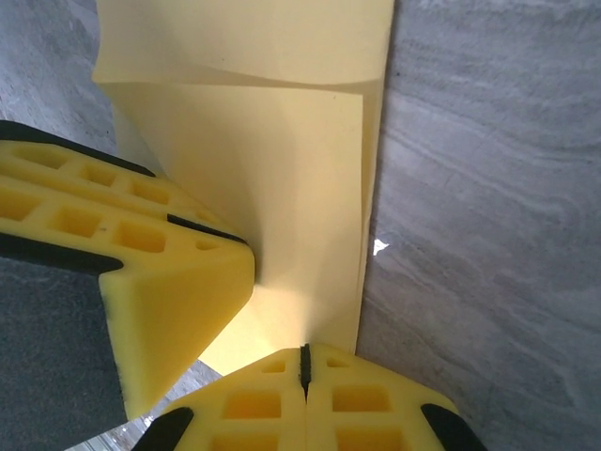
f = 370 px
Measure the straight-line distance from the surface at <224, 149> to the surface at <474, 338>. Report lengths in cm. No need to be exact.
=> 7 centimetres
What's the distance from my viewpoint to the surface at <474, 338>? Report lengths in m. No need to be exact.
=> 0.07 metres
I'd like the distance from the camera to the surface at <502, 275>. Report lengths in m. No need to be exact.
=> 0.06 metres
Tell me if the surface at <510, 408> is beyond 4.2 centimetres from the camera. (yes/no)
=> yes
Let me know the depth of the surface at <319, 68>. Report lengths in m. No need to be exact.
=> 0.07 metres
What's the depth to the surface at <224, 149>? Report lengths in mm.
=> 90 millimetres
